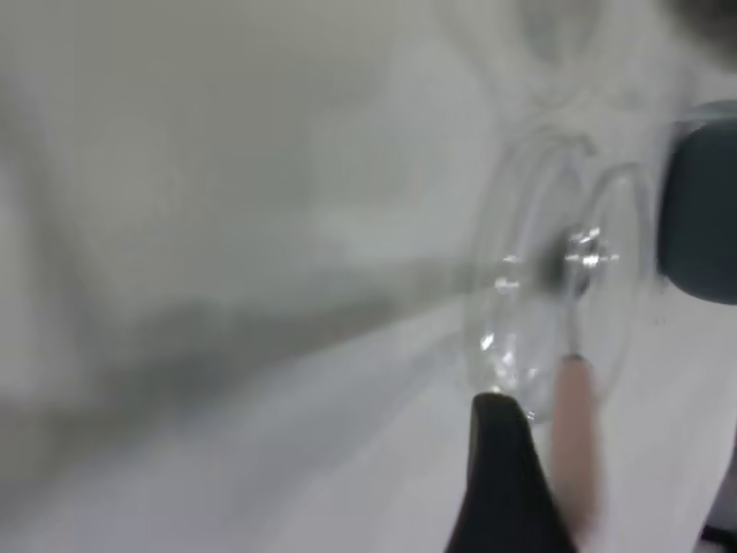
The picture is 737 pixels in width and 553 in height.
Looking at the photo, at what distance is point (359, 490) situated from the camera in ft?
0.524

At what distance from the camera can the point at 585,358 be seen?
285mm

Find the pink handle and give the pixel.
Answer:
[574,439]

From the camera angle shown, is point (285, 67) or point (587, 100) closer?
point (285, 67)

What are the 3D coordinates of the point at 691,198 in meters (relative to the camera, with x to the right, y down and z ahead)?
(0.147, -0.040, 0.331)

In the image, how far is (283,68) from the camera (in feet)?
0.375

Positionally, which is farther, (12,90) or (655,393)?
(655,393)

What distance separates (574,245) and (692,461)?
1.358ft

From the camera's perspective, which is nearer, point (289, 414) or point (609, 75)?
point (289, 414)

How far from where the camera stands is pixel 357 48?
129 millimetres

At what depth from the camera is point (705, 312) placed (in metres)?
0.511

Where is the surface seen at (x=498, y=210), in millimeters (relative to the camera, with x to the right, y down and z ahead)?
(33, -21, 194)

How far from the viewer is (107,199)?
0.092m

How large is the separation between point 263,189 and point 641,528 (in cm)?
41.4

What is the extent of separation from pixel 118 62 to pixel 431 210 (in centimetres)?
8.8

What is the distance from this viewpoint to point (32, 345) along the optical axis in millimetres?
88

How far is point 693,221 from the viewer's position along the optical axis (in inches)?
13.02

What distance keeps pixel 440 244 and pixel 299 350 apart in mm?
53
